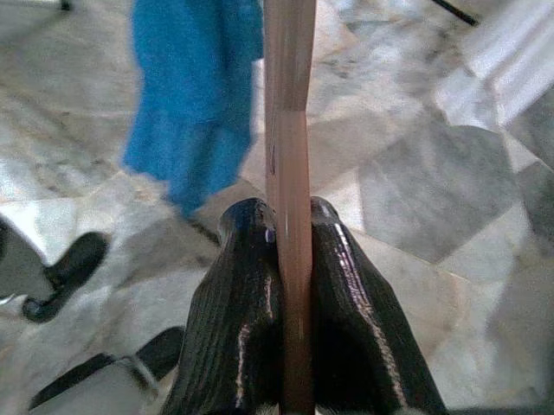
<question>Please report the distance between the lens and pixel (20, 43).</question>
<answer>I'd say 33.7 inches.</answer>
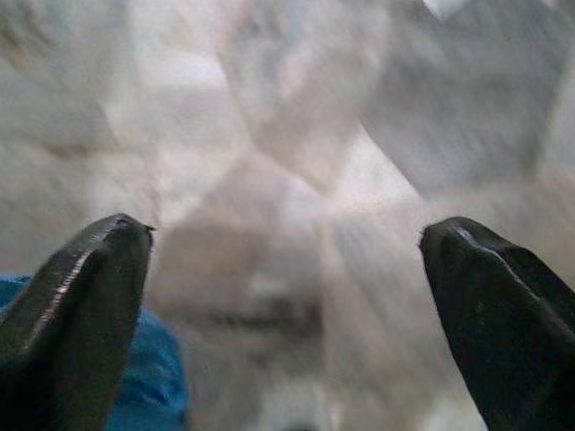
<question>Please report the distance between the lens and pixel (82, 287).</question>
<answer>I'd say 2.6 inches.</answer>
